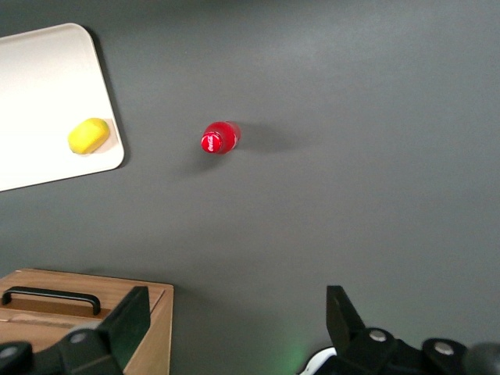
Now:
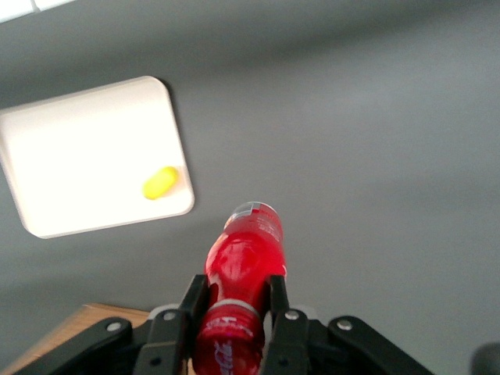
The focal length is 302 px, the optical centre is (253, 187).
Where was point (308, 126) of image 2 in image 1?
[237, 77]
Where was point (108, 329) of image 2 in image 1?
on the gripper
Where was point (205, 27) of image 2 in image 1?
out of view
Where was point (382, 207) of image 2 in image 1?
[312, 158]
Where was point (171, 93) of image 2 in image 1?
[96, 41]
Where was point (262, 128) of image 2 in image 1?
[191, 79]
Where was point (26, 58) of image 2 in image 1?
out of view
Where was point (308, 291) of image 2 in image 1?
[244, 245]
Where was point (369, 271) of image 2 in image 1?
[302, 223]
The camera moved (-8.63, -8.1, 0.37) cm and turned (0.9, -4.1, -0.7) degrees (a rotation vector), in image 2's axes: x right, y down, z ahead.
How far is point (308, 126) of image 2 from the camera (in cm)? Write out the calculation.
In image 1: (237, 77)
Lens distortion: small
With the camera's turn undone = (237, 77) rotated by (-0.9, 4.1, 0.7) degrees = (260, 82)
Parallax in x = 260 - 308 = -48 px
Pixels from centre = 260 - 253 = 7 px
Depth = (focal length × move right - pixels from centre × move ahead) / parallax = (302 × (-8.63) - 7 × 0.37) / (-48) = (-2606.26 - 2.59) / (-48) = -2608.85 / (-48) = 54.4 cm
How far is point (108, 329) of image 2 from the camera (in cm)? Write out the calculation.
In image 1: it moves with the camera, so can't triangulate
Depth ≈ 10.2 cm
